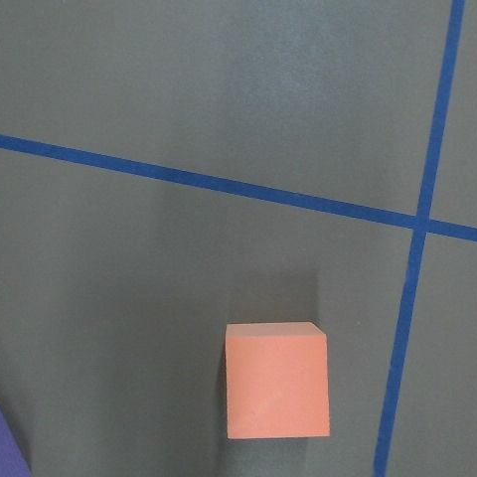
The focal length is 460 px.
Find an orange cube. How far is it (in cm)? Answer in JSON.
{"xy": [276, 360], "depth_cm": 28.2}
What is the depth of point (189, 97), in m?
0.353
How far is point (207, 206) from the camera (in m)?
0.348
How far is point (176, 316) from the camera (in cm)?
34.3
